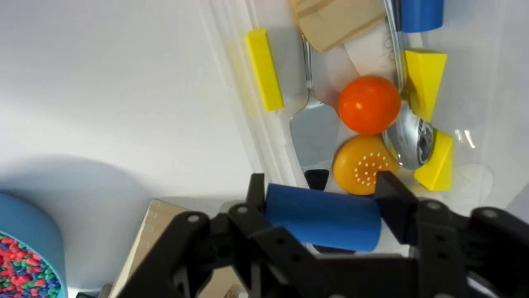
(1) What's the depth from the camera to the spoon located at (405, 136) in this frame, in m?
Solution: 0.299 m
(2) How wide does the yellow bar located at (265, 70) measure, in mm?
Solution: 17 mm
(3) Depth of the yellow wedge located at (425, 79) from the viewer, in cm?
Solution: 26.3 cm
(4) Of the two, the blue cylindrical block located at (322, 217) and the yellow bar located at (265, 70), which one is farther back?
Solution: The yellow bar
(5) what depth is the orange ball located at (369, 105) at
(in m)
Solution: 0.266 m
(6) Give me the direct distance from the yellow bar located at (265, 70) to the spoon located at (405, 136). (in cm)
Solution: 15.5 cm
